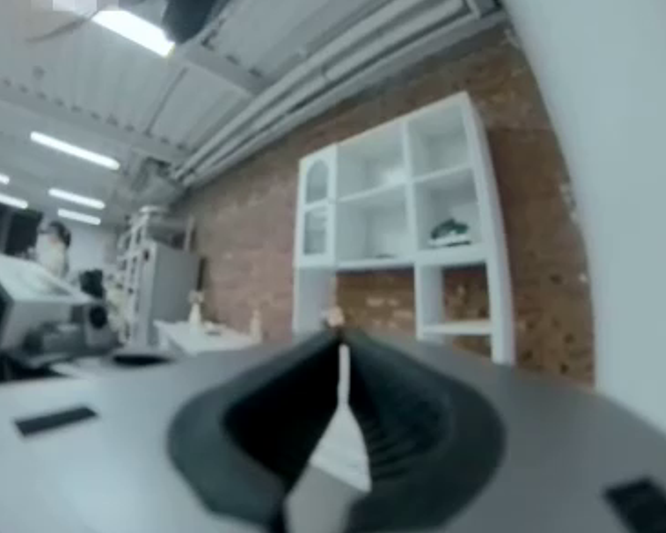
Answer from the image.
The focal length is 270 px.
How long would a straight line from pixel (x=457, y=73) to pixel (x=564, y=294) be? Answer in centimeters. 124.7 cm.
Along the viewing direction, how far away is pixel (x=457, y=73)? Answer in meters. 1.197 m.
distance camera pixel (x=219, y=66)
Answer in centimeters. 171.4 cm.
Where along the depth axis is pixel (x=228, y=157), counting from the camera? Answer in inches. 105.5 in.
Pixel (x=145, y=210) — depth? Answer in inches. 125.2 in.
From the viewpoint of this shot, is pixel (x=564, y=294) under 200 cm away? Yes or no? Yes.
